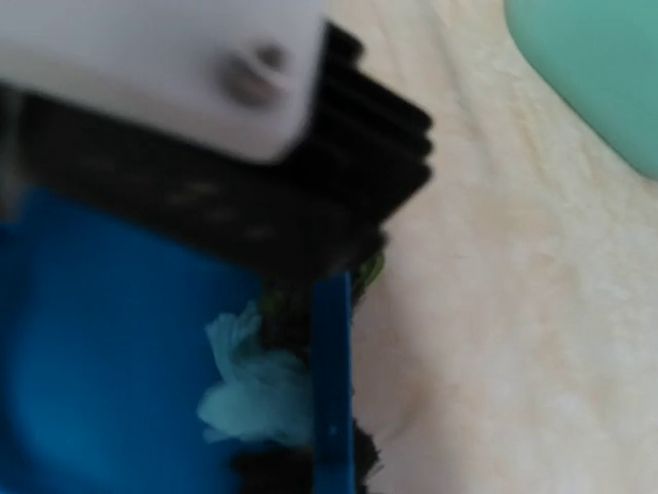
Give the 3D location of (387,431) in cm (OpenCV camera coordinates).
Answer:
(2.4, 7.0, 19.3)

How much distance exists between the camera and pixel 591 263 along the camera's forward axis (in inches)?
10.65

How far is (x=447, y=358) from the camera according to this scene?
0.213m

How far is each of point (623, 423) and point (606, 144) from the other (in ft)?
0.568

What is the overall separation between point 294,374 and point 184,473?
1.90 inches

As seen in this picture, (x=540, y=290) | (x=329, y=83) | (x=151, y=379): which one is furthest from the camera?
(x=540, y=290)

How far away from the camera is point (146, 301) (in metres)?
0.171

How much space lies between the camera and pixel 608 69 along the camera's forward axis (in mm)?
265

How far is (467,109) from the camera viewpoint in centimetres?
26.3

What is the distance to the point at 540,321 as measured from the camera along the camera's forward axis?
0.793ft

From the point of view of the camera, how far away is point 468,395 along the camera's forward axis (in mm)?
212

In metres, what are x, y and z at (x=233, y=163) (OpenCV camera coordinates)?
(-0.009, -0.009, 0.053)

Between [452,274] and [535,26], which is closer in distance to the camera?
[452,274]

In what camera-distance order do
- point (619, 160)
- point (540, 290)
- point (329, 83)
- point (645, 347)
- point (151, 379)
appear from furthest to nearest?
point (619, 160) > point (645, 347) > point (540, 290) > point (151, 379) > point (329, 83)

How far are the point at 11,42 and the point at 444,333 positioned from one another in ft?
0.659

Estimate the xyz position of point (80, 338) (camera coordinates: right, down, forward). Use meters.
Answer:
(-0.078, 0.029, 0.158)

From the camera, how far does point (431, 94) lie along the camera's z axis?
25.5 centimetres

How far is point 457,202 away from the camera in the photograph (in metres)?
0.240

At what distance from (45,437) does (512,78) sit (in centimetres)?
28.8

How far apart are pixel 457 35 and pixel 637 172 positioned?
0.513ft

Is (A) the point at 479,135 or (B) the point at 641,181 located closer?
(A) the point at 479,135

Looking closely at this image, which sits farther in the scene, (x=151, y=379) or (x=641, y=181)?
(x=641, y=181)

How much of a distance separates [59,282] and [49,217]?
2.2 centimetres
